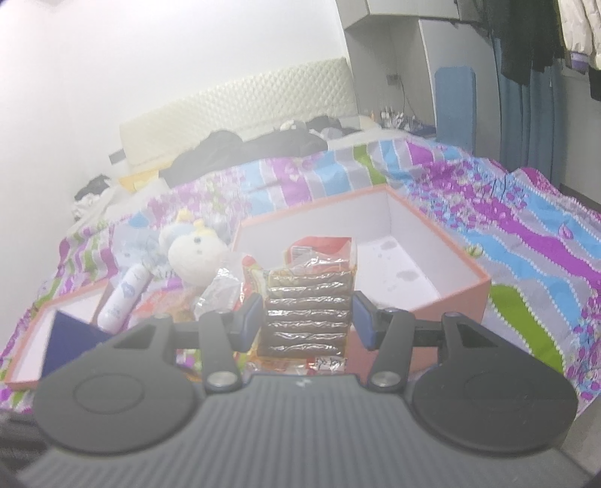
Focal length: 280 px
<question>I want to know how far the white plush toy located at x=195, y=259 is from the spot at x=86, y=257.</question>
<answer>621 millimetres</answer>
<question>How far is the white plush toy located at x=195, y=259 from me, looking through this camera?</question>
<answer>503 millimetres</answer>
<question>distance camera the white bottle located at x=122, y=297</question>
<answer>529 millimetres</answer>
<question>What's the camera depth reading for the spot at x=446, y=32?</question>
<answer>1407 millimetres</answer>
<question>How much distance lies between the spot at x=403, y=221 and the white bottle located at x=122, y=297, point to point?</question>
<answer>626 millimetres</answer>
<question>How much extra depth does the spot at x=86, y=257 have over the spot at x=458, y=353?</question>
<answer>703 millimetres</answer>
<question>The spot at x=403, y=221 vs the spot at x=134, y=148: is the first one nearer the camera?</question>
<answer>yes</answer>
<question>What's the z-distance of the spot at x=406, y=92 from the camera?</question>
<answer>1917 millimetres</answer>
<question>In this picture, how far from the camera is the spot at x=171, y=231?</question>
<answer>584 millimetres</answer>
